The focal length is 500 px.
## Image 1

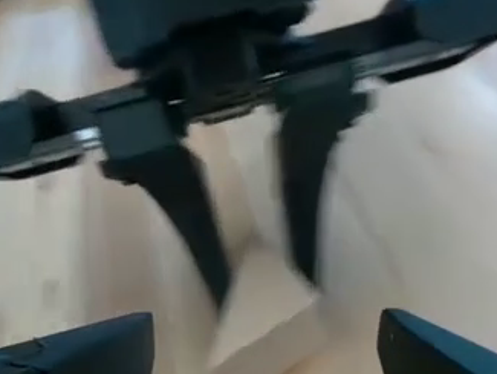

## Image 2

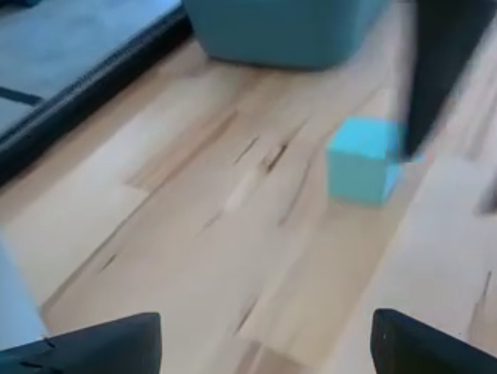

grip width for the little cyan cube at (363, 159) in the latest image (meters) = 0.034
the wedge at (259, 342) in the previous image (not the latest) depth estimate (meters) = 0.164
